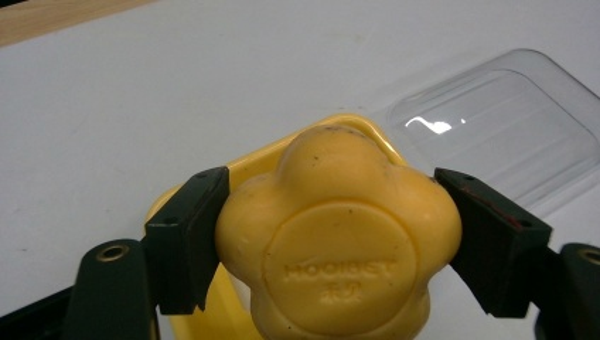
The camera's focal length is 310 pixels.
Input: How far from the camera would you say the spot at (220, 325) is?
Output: 5.7 inches
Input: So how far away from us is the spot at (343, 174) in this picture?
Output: 2.5 inches
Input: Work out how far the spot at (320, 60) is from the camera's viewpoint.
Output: 9.3 inches
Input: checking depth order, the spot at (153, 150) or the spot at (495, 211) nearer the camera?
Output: The spot at (495, 211)
